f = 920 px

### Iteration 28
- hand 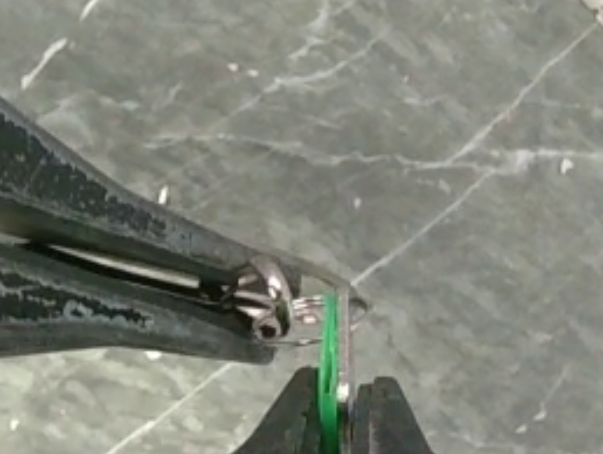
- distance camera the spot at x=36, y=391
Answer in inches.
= 16.4

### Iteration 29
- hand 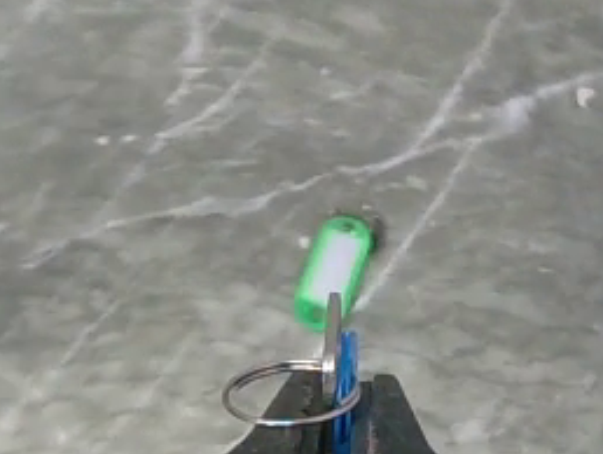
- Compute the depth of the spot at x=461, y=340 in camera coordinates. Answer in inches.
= 14.9
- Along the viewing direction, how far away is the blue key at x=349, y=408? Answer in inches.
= 4.9
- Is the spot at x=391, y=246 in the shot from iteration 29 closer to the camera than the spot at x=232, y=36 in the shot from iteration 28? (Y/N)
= Y
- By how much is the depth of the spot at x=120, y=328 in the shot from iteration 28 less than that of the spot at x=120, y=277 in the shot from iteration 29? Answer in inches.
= 9.3
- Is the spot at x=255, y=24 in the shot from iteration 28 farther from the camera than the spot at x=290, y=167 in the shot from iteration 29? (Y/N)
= Y
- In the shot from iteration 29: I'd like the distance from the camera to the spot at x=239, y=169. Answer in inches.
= 15.4
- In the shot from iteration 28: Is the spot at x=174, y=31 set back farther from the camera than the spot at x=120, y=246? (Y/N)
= Y
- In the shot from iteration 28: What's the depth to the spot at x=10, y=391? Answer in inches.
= 16.3
